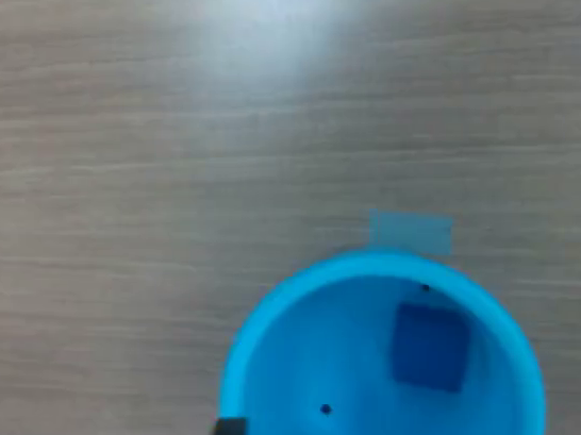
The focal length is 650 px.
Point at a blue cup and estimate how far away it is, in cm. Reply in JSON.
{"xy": [376, 357], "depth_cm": 26.9}
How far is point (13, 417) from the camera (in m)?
0.299
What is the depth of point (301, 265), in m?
0.277
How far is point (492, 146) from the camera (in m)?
0.263
